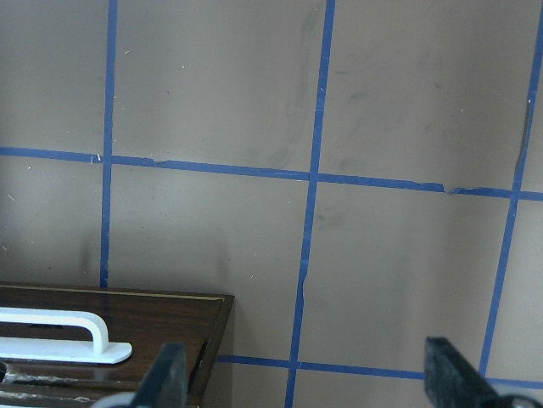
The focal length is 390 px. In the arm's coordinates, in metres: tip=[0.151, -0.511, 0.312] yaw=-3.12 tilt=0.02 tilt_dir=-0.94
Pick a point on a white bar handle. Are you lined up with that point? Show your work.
White bar handle: pixel (89, 320)
Where the gripper would land: (289, 231)
Offset right in the picture ≈ -0.182 m
Offset up in the picture ≈ -0.057 m
Picture right, in the arm's axes = (cos(yaw), sin(yaw)) = (cos(-3.12), sin(-3.12)) = (-1.000, -0.022)
Picture up, in the arm's axes = (-sin(yaw), cos(yaw)) = (0.022, -1.000)
Move = offset right · picture right + offset up · picture up = -0.182 · (-1.000, -0.022) + (-0.057) · (0.022, -1.000) = (0.181, 0.061) m
Target = tip + move = (0.151, -0.511) + (0.181, 0.061) = (0.332, -0.450) m
Distance to move = √(0.181² + 0.061²) = 0.191 m
Lined up (within 0.02 m)? 0.191 ≥ 0.02, so no
